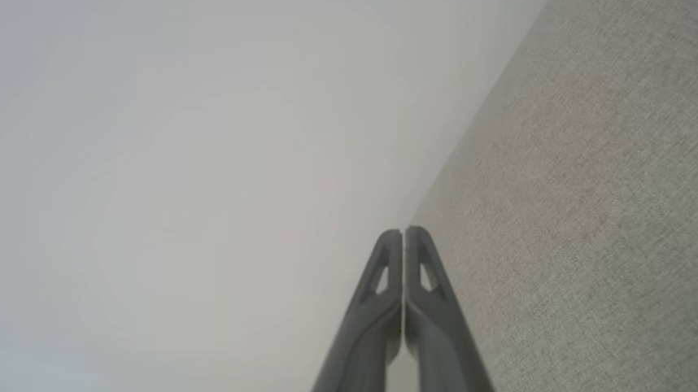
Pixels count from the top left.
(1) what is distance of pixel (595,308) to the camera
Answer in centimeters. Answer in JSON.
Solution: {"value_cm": 18.3}
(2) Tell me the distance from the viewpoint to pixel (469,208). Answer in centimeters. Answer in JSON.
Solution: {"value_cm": 33.1}
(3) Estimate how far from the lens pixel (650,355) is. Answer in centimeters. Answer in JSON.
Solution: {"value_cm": 15.2}
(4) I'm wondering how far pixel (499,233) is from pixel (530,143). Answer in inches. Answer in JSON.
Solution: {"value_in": 2.7}
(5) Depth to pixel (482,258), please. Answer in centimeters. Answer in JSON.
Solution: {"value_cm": 28.7}
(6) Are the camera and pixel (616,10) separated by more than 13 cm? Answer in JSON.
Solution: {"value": true}
